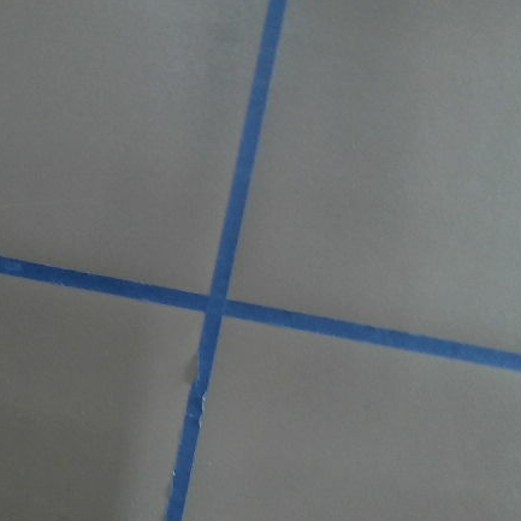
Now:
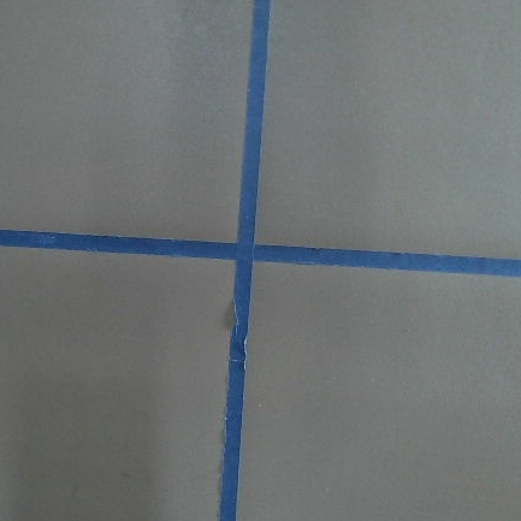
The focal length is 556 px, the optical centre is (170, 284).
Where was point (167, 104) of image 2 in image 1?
[155, 141]
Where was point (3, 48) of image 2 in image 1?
out of view
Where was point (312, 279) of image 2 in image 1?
[280, 343]
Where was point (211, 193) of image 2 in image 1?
[188, 240]
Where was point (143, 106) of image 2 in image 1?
[130, 140]
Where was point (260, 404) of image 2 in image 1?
[211, 464]
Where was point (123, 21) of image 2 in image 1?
[120, 48]
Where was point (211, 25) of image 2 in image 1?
[211, 65]
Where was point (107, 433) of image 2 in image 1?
[50, 474]
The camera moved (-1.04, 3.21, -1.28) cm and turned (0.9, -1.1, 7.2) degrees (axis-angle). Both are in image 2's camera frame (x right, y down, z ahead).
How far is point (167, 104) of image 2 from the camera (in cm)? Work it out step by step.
Same point in image 1: (155, 141)
Lens distortion: small
Corrected for the turn = (155, 141) rotated by (-0.9, 1.1, -7.2) degrees = (149, 153)
Parallax in y = 153 - 104 = 49 px
Pixels from centre = 153 - 284 = -131 px
Depth = (focal length * move down - pixels from centre * move ahead) / parallax = (556 * 3.21 - (-131) * (-1.28)) / 49 = (1784.76 - 167.68) / 49 = 1617.08 / 49 = 33.0 cm
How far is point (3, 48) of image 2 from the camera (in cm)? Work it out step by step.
Same point in image 1: out of view, so can't triangulate
Depth by eye ≈ 33.8 cm
